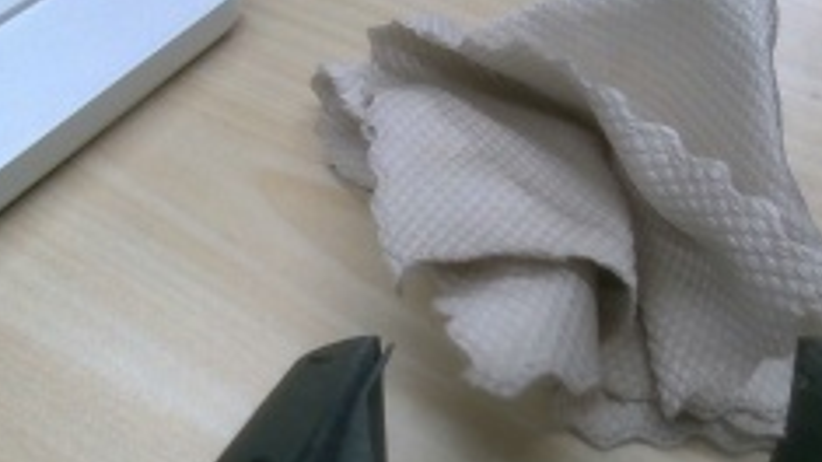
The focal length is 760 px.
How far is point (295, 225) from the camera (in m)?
0.187
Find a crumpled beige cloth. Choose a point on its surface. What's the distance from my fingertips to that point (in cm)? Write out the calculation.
Where the fingertips would meet: at (576, 384), depth: about 11.2 cm
Crumpled beige cloth: at (599, 218), depth: about 14.6 cm
Forward = object depth - fingertip depth = 14.6 - 11.2 = 3.4 cm
Right of the fingertips: about 0.7 cm
Down from the fingertips: about -3.0 cm
Distance = sqrt(forward^2 + right^2 + down^2) = sqrt(3.4^2 + 0.7^2 + (-3.0)^2) = 4.6 cm
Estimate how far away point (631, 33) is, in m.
0.150
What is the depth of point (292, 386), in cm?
8.3
